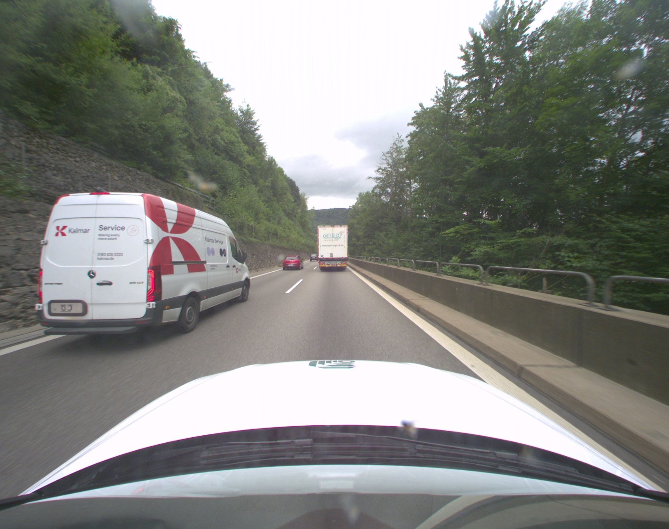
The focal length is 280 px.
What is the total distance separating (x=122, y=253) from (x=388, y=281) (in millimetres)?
11322

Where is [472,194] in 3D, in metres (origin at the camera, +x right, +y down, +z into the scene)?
(8.37, -4.20, 17.22)

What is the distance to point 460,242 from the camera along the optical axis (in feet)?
65.4

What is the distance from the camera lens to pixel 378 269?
59.3 ft

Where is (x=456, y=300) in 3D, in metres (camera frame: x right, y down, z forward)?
(2.91, 0.85, 6.83)

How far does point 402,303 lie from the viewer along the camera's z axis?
863 cm

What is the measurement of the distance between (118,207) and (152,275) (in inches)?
43.4

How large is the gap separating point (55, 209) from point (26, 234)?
0.41 meters

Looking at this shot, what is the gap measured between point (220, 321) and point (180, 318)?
3.93 feet

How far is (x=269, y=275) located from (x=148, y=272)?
15.4 metres

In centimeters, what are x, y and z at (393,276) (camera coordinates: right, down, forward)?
(284, 55, 1364)

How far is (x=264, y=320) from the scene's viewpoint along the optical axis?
6505 mm

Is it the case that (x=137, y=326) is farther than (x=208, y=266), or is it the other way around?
(x=208, y=266)

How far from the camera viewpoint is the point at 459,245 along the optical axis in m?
20.5

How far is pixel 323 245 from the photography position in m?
23.3

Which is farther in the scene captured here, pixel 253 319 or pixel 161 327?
pixel 253 319

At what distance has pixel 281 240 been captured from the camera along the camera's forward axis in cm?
4042

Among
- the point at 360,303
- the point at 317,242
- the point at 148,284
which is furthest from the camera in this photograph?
the point at 317,242

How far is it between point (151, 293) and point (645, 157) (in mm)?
20031

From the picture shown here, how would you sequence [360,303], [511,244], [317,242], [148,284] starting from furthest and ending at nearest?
[317,242]
[511,244]
[360,303]
[148,284]

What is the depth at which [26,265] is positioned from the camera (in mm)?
3280

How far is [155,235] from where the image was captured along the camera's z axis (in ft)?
14.9

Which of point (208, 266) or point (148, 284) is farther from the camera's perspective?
point (208, 266)
